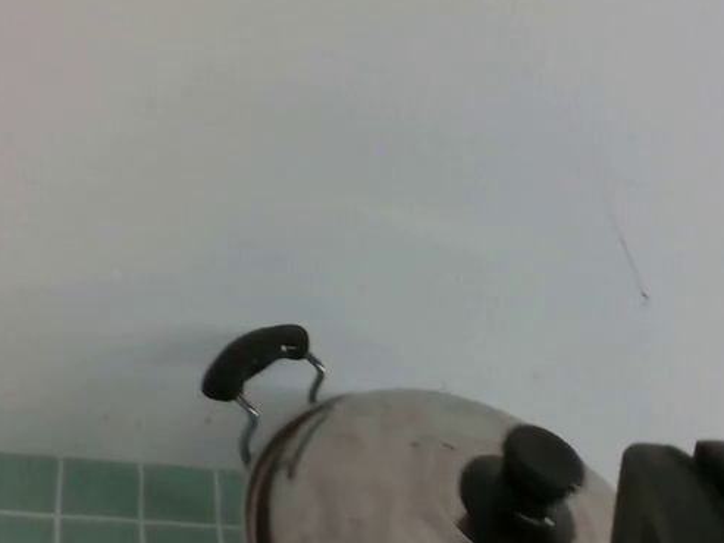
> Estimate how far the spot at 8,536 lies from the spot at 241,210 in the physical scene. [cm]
23.3 centimetres
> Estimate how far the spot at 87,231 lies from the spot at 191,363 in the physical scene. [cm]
11.1 centimetres
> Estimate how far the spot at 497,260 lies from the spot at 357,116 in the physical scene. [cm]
13.8 centimetres
